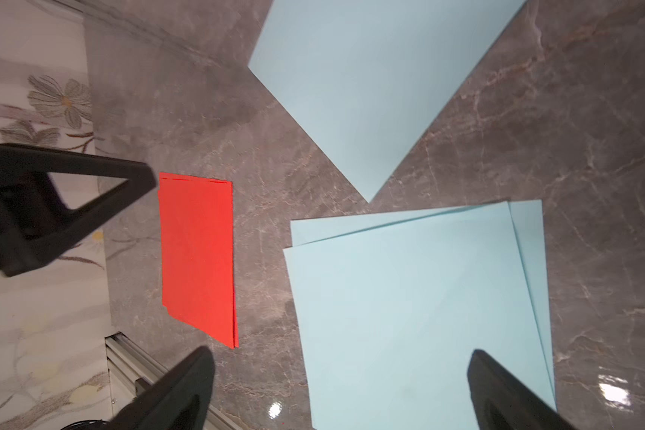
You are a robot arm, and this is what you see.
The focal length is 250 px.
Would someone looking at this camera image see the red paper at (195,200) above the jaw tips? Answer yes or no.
Yes.
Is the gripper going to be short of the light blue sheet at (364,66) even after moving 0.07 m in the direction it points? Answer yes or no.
yes
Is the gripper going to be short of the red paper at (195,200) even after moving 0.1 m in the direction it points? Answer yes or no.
yes
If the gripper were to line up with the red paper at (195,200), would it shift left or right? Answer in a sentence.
Aligning the TCP with the red paper at (195,200) requires a shift to the left.
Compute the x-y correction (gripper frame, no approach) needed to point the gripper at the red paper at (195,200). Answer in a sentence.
Aligning the claw with the red paper at (195,200) in the end effector's frame takes 19.3 cm to the left and 4.2 cm down.
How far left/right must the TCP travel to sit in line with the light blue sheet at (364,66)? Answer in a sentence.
To be in line with the light blue sheet at (364,66), the fingertips should slide 1.8 cm to the right.
